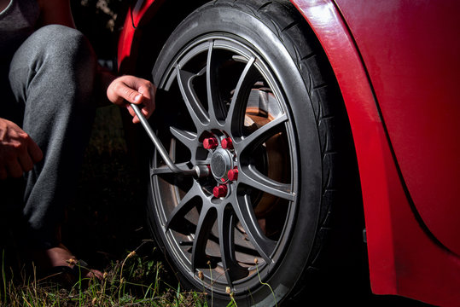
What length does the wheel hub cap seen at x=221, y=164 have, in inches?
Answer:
about 2.4in
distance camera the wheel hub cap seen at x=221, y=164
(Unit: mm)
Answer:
about 1262mm
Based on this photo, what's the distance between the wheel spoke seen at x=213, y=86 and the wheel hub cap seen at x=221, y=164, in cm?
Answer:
about 14.8cm
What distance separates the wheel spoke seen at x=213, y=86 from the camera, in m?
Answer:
about 1.289m
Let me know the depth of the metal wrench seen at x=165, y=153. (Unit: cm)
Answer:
about 133.7cm
